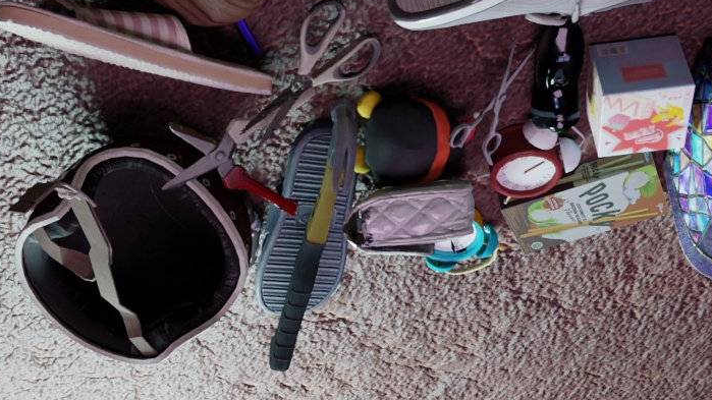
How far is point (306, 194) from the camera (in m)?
1.053
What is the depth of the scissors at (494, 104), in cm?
97.2
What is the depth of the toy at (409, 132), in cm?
99.2
